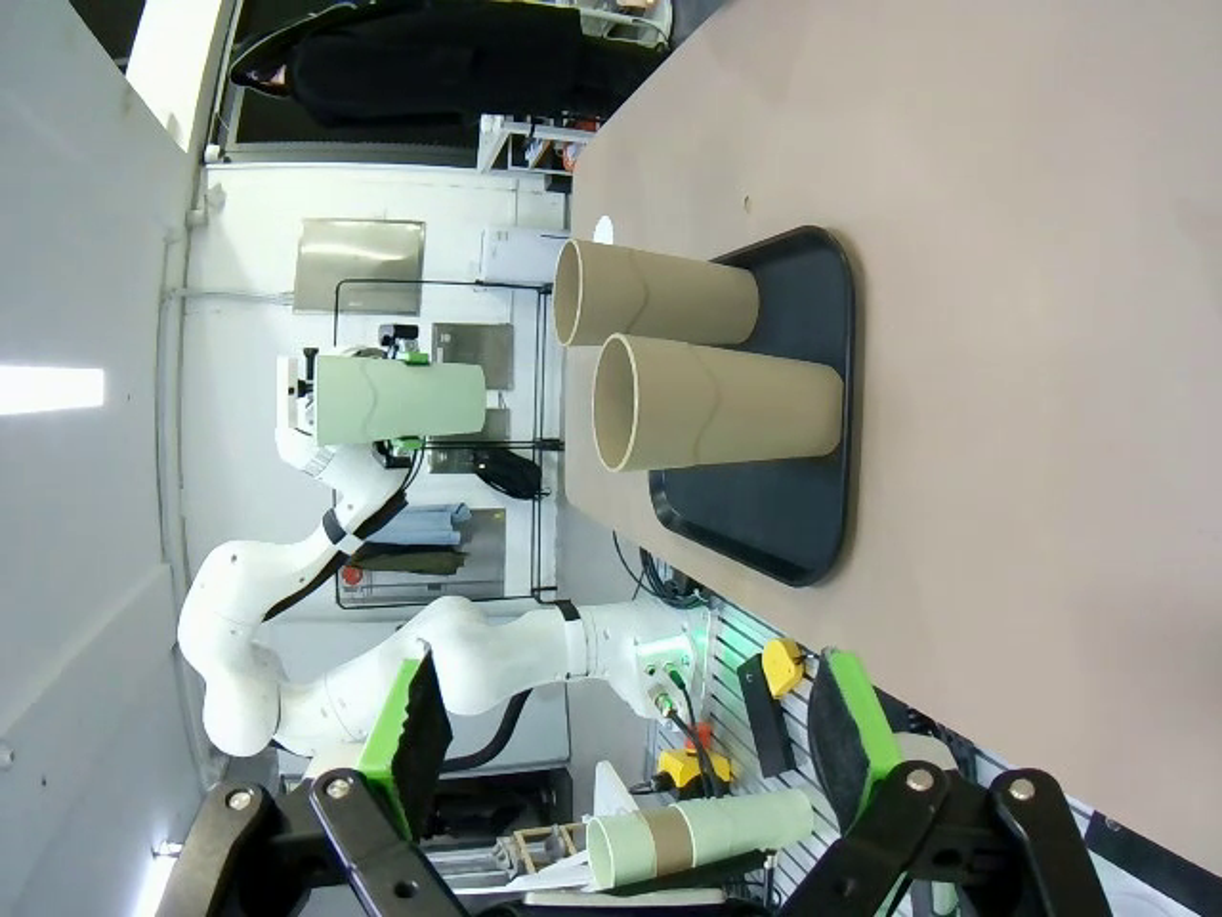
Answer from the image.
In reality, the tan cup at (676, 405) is 2.8in wide.
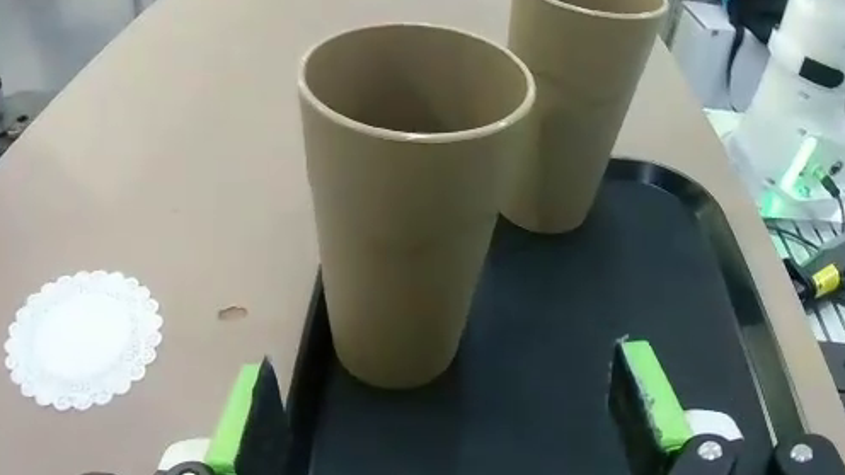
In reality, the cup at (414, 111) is 2.7in wide.
